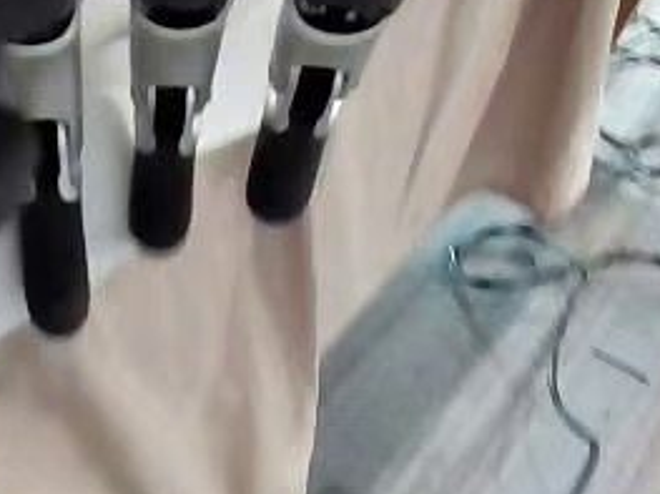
Prompt: between the surface at (161, 216) and the surface at (563, 86) which is further from camera
Response: The surface at (563, 86)

Prompt: Quick one: depth of the surface at (111, 342)?
Response: 8.7 inches

Prompt: What's the depth to the surface at (415, 149)?
Response: 13.3 inches

Prompt: How far back from the lens is the surface at (646, 244)?
Response: 41.5 inches

Prompt: Would you say the surface at (540, 174) or the surface at (347, 58) is farther from the camera?
Response: The surface at (540, 174)

